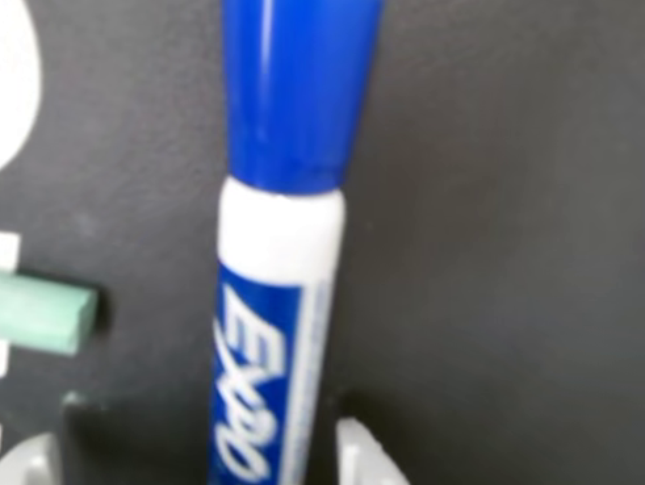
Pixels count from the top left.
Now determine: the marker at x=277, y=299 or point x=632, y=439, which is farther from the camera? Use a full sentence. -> Ranking the marker at x=277, y=299 and point x=632, y=439 by depth, the farther comes out as point x=632, y=439.
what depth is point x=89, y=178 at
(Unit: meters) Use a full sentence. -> Seen from the camera, point x=89, y=178 lies at a depth of 0.066m.
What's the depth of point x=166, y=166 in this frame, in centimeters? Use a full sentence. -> Point x=166, y=166 is at a depth of 6.7cm.
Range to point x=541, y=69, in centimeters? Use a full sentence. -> Point x=541, y=69 appears at a camera distance of 6.6cm.
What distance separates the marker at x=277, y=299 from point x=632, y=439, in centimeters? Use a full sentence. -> The distance of the marker at x=277, y=299 from point x=632, y=439 is about 9.7cm.
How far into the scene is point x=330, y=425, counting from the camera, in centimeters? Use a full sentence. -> Seen from the camera, point x=330, y=425 lies at a depth of 9.4cm.
